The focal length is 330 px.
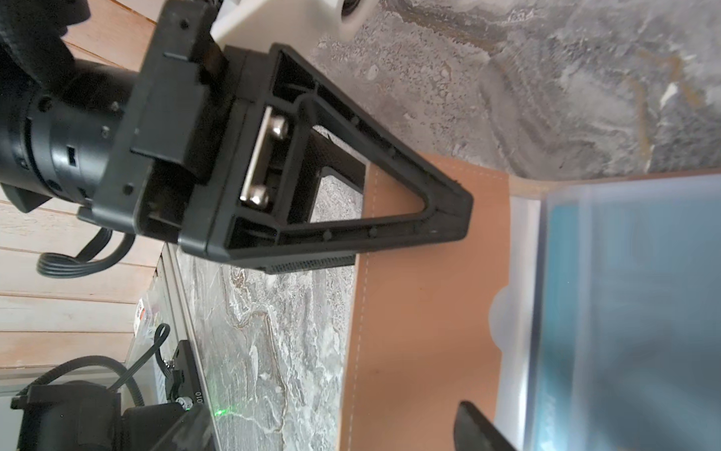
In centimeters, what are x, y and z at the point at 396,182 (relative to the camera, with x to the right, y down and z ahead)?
(1.2, -1.4, 11.8)

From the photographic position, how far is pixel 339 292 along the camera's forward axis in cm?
21.8

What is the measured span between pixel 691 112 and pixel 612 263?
5.0cm

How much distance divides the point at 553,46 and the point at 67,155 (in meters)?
0.192

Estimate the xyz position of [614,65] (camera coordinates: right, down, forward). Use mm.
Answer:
(94, -56, 135)

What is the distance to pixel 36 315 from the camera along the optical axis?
1.570 feet

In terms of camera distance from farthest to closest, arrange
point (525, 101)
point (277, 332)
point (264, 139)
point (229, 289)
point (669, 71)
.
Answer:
point (229, 289) → point (277, 332) → point (525, 101) → point (669, 71) → point (264, 139)

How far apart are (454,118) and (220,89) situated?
0.402ft

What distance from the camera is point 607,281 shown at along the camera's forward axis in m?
0.124

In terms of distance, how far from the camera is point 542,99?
15.1cm

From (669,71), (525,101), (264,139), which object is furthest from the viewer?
(525,101)

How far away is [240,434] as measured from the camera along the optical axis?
0.272 m

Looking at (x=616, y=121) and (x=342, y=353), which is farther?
(x=342, y=353)

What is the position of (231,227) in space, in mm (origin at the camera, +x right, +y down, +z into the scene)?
(-40, 1, 98)

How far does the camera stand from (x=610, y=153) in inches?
5.14

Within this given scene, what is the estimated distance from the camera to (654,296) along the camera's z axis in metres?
0.115

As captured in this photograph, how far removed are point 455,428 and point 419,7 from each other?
0.214 metres

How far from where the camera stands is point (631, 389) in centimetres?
11.5

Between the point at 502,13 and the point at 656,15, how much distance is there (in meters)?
0.062

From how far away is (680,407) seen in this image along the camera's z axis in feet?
0.350

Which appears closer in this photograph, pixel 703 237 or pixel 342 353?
pixel 703 237

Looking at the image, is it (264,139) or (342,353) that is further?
(342,353)

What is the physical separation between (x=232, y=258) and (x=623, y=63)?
155mm
